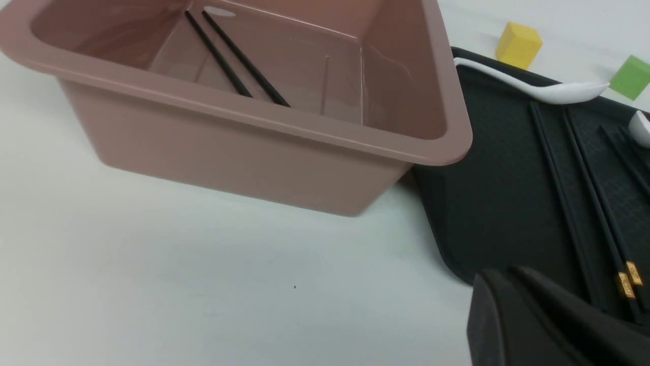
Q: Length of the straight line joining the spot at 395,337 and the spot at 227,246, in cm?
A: About 10.5 cm.
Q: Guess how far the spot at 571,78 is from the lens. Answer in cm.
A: Roughly 56.0 cm.
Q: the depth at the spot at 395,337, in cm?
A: The depth is 24.9 cm.
